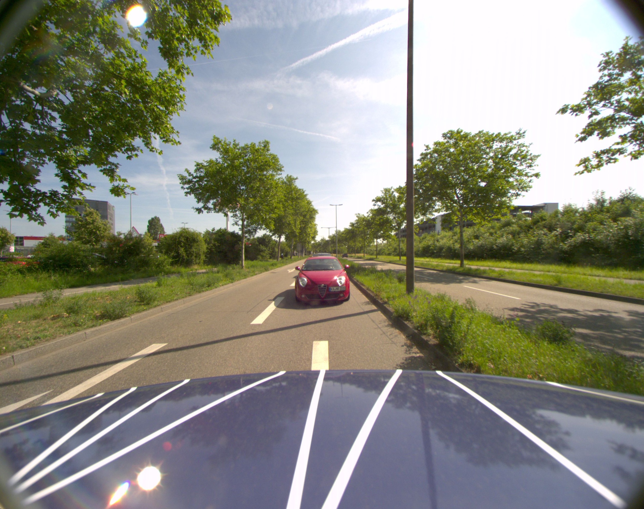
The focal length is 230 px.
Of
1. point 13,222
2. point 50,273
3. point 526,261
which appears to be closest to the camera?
point 13,222

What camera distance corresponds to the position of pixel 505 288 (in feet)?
34.9

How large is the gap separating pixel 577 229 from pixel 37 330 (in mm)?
35137

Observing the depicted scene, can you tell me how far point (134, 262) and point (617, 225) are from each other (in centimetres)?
3544

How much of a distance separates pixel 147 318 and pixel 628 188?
38386mm

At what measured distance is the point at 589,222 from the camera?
2094cm

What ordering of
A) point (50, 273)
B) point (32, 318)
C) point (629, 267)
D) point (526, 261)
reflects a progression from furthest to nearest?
point (526, 261)
point (629, 267)
point (50, 273)
point (32, 318)

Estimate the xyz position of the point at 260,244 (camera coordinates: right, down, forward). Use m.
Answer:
(-15.16, -2.97, 54.70)

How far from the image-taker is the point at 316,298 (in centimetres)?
696

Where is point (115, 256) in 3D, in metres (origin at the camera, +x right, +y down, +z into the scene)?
(-14.11, 0.00, 15.37)

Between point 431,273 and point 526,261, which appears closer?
point 431,273

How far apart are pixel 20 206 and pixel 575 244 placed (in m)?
32.8

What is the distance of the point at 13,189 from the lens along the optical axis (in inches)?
226

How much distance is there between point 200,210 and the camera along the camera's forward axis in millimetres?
16423

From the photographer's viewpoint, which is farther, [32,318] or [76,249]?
[76,249]

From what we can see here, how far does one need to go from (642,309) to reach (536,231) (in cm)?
2496

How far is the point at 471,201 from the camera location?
55.1 feet

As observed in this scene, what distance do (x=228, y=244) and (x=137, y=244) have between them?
14.7 m

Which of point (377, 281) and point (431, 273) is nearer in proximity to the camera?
point (377, 281)

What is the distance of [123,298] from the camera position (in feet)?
25.8

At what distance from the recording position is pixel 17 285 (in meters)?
9.56

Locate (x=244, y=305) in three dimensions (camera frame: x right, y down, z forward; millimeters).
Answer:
(-2631, 1606, 7571)

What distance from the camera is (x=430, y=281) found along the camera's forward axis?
13.1 meters
